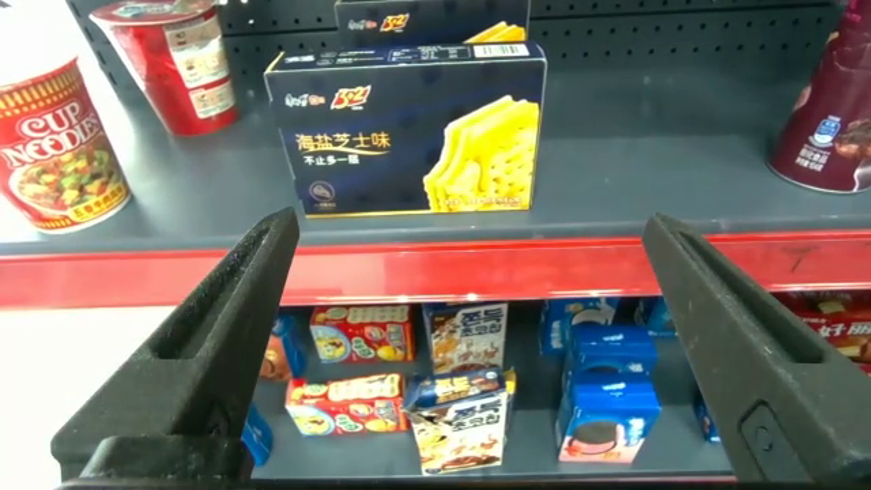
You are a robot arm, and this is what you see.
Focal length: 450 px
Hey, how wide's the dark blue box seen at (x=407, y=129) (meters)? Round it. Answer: 0.10
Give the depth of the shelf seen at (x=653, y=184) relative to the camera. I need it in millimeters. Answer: 330
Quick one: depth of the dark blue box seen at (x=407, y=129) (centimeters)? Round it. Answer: 27
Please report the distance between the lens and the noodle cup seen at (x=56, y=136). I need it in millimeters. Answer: 298
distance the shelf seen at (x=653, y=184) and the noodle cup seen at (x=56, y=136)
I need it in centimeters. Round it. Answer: 42
